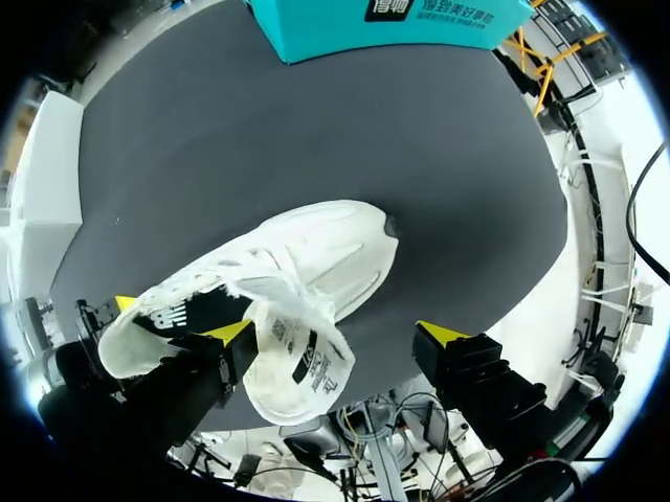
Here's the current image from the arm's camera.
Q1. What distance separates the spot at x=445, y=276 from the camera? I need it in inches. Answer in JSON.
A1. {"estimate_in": 8.9}

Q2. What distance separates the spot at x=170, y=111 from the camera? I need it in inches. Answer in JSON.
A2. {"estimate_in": 7.2}

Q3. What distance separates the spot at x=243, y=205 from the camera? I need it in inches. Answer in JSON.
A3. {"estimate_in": 8.0}

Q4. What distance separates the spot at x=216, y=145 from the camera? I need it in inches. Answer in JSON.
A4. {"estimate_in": 7.7}

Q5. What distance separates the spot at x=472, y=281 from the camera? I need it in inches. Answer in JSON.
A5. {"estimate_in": 9.1}

